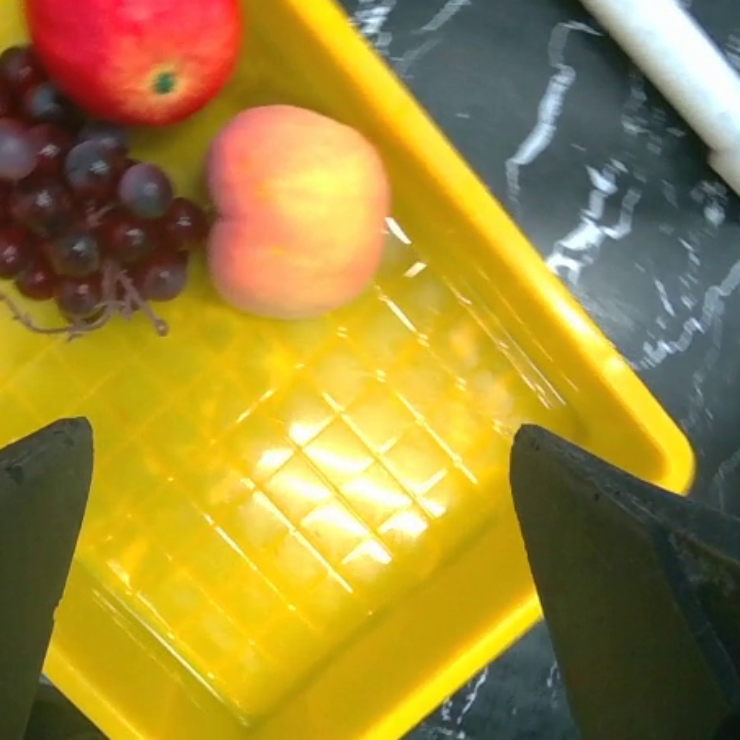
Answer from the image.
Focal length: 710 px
Fingertips to the peach, what's the distance, in mm? A rough figure will do. Number only. 121
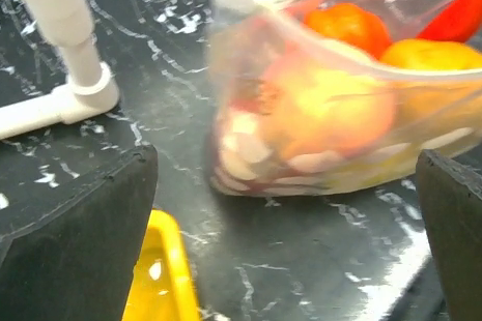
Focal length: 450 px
Fingertips to the red pepper at (453, 26), what's the distance, in mm? A rough figure will do. Number only. 184
